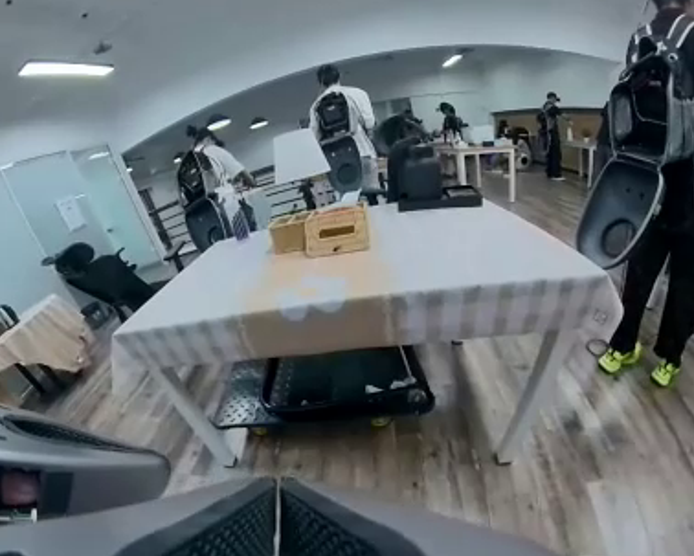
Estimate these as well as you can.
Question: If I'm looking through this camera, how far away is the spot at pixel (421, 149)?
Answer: 104.2 centimetres.

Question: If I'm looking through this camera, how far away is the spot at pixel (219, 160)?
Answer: 225.7 centimetres.

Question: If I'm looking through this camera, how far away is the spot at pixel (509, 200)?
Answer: 382.2 centimetres.

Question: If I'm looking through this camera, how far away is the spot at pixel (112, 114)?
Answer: 348.8 centimetres.

